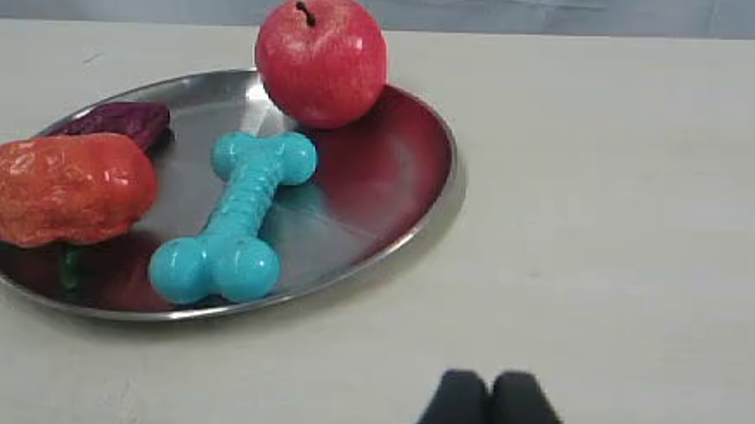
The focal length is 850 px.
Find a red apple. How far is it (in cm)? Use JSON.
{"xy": [319, 59], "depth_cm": 51.3}
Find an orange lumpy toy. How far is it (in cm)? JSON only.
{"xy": [64, 187], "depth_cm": 40.8}
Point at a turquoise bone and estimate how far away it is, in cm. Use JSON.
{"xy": [239, 220], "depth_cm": 43.4}
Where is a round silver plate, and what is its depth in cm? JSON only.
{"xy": [399, 187], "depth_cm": 49.5}
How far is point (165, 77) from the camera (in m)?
0.639
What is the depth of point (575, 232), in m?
0.462
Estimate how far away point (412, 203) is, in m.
0.476
